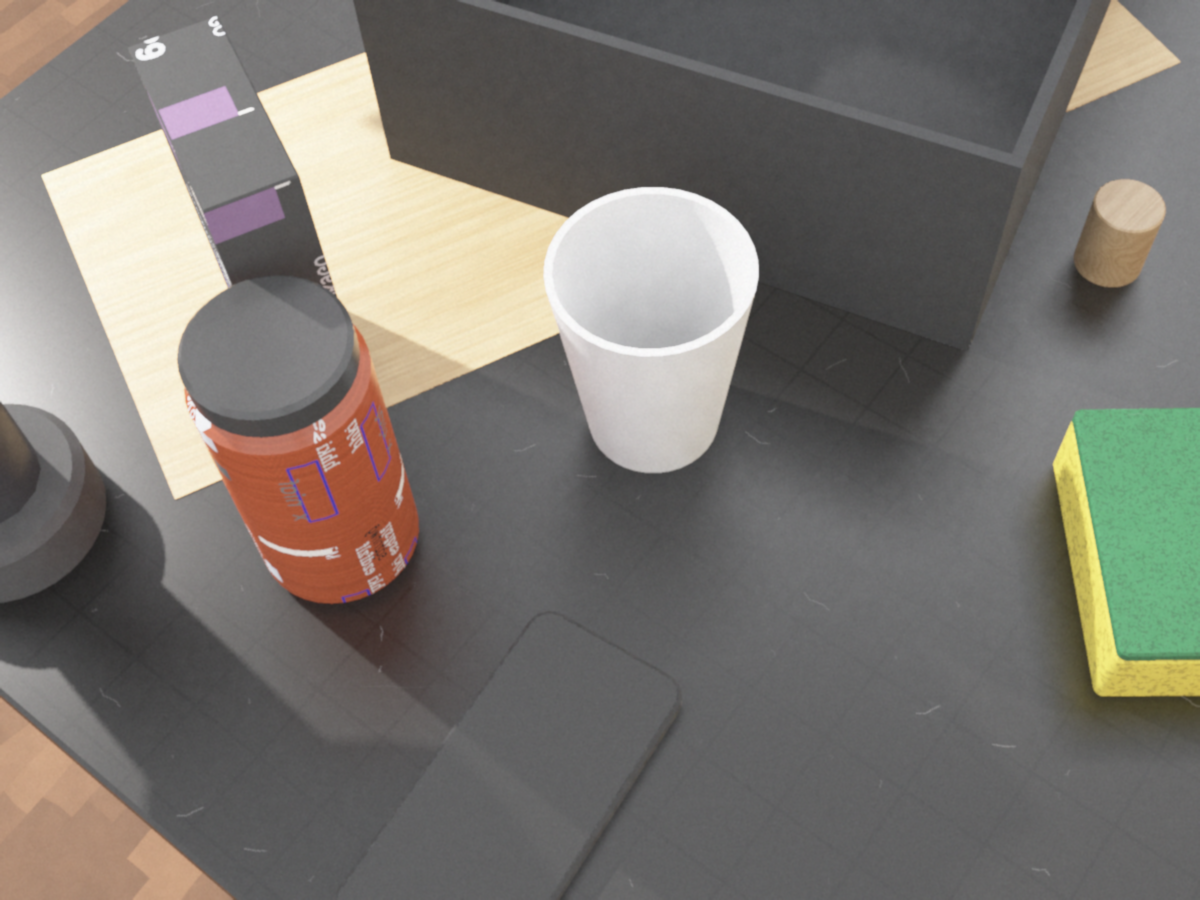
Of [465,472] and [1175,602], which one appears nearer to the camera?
[1175,602]

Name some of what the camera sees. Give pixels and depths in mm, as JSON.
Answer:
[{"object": "cup", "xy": [652, 299], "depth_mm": 629}]

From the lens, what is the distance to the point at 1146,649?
0.54m

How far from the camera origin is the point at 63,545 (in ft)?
1.99

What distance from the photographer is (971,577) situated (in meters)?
0.60

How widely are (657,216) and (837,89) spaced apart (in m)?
0.20

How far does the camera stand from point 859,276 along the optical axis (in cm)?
65.3

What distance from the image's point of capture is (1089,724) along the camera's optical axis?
0.57m

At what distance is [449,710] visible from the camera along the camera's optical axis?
0.58 meters

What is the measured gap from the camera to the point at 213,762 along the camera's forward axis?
575 millimetres

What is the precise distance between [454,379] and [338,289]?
0.08 meters

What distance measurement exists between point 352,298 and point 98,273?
12.6 cm

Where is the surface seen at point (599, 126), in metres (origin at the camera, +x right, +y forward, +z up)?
(0.000, 0.648, 0.143)

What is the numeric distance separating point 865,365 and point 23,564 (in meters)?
0.37

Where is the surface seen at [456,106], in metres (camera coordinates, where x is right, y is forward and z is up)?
(-0.067, 0.681, 0.159)

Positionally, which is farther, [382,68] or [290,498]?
[382,68]

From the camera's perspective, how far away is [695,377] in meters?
0.56

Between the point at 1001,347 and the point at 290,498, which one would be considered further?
the point at 1001,347
